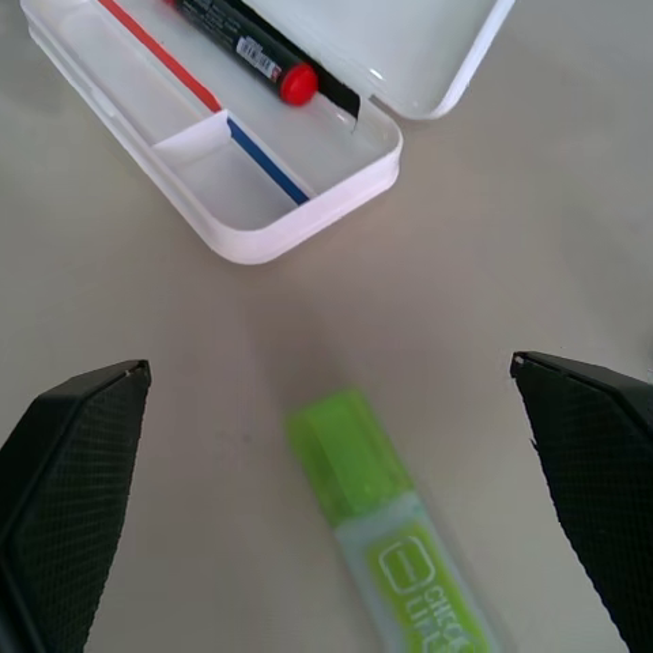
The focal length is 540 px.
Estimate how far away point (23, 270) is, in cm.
21.2
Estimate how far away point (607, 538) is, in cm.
7.2
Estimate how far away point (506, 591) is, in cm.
15.2
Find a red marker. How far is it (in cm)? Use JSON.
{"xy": [282, 68], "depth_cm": 23.0}
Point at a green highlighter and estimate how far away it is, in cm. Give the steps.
Location: (418, 599)
Edges: (345, 557), (427, 517)
Size in pixels = √((427 - 345)² + (557 - 517)²) = 91 px
Actual size ≈ 2.8 cm
Distance from the camera = focal length · actual size / size in pixels = 540 · 2.8 / 91 = 16.6 cm
